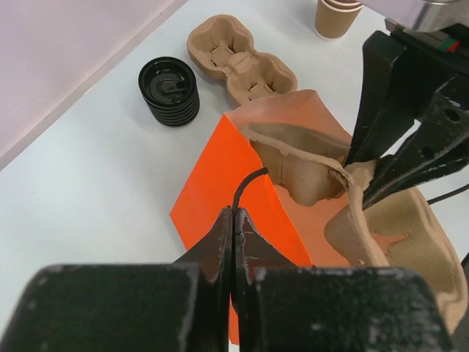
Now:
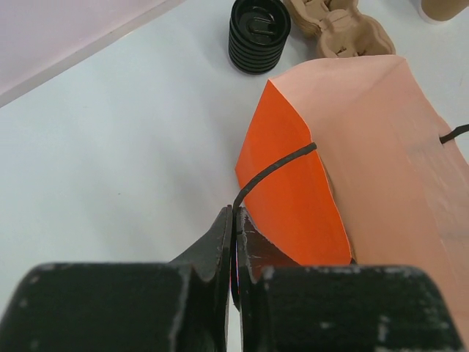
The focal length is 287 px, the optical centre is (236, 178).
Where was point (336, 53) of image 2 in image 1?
[248, 89]
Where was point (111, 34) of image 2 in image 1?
[45, 119]
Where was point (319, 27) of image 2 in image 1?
[223, 73]
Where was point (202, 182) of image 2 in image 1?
[153, 236]
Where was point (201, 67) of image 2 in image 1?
[132, 130]
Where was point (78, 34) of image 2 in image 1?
[12, 128]
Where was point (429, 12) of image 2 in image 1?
[323, 32]
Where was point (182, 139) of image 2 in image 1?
[127, 201]
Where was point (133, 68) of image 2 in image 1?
[69, 146]
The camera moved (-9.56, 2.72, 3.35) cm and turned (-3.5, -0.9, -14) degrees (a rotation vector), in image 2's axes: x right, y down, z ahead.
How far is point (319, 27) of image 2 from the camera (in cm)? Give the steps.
Same point in image 1: (223, 73)
Lens distortion: small
Without the rotation = (223, 73) rotated by (3.5, 0.9, 14) degrees = (256, 53)
Shift in x = 256 − 319 = -63 px
Pixels from centre = 256 − 236 = 20 px
Depth = (focal length × move right − pixels from centre × move ahead) ÷ shift = (287 × (-9.56) − 20 × 3.35) ÷ (-63) = (-2743.72 − 67) ÷ (-63) = -2810.72 ÷ (-63) = 44.6 cm
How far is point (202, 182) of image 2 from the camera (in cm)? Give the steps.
Same point in image 1: (153, 236)
Lens distortion: small
Without the rotation = (153, 236) rotated by (3.5, 0.9, 14) degrees = (149, 197)
Shift in x = 149 − 202 = -53 px
Pixels from centre = 149 − 236 = -87 px
Depth = (focal length × move right − pixels from centre × move ahead) ÷ shift = (287 × (-9.56) − (-87) × 3.35) ÷ (-53) = (-2743.72 − (-291.45)) ÷ (-53) = -2452.27 ÷ (-53) = 46.3 cm
